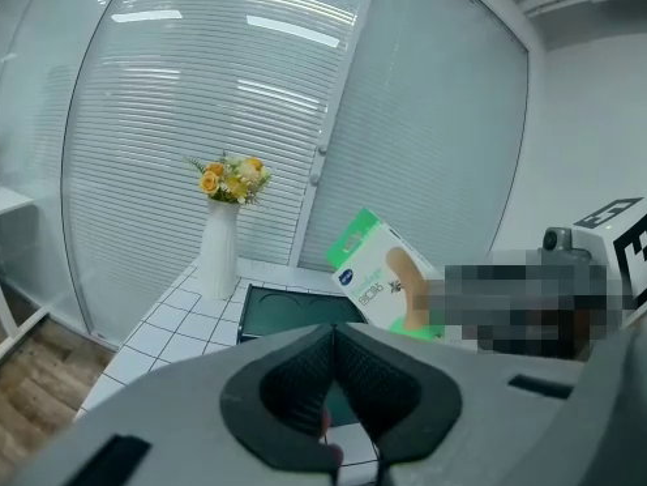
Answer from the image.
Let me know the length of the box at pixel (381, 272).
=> I'd say 11.9 cm.
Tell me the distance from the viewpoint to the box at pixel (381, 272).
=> Roughly 15.6 cm from the viewpoint.
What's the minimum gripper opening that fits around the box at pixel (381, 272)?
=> My estimate is 6.9 cm.
